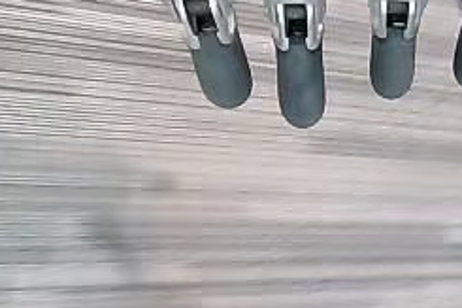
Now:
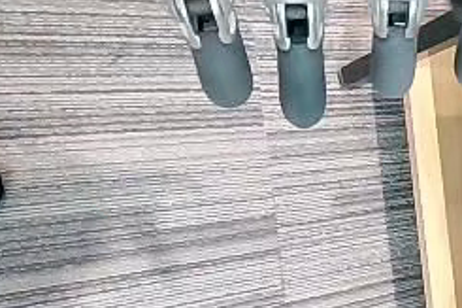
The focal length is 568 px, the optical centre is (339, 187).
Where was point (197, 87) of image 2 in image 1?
[459, 140]
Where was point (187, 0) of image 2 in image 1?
on the gripper
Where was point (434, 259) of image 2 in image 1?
out of view
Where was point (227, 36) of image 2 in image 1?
on the gripper
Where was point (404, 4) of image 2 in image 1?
on the gripper
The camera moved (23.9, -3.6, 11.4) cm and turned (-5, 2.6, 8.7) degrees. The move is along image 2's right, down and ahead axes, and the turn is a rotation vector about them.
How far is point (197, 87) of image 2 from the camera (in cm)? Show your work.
In image 1: (459, 140)
Lens distortion: small
With the camera's turn undone = (459, 140) rotated by (5, -2.6, -8.7) degrees = (421, 75)
Parallax in x = 421 - 197 = 224 px
Pixels from centre = 421 - 339 = 82 px
Depth = (focal length · move right - pixels from centre · move ahead) / parallax = (568 · 23.9 - 82 · 11.4) / 224 = (13575.2 - 934.8) / 224 = 12640.4 / 224 = 56.4 cm
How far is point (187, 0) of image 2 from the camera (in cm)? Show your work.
In image 1: it moves with the camera, so can't triangulate
Depth ≈ 13.0 cm
